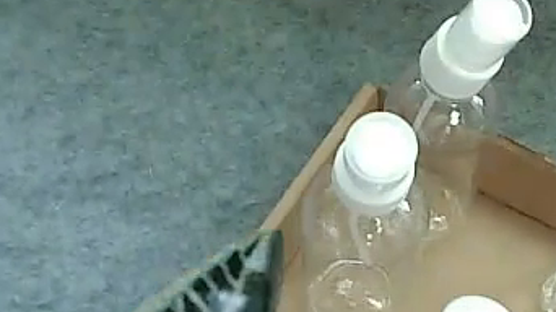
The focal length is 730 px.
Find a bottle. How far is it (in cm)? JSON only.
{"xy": [443, 95], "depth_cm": 23.4}
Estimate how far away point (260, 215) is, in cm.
32.0
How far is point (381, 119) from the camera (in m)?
0.177
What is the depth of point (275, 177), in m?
0.331
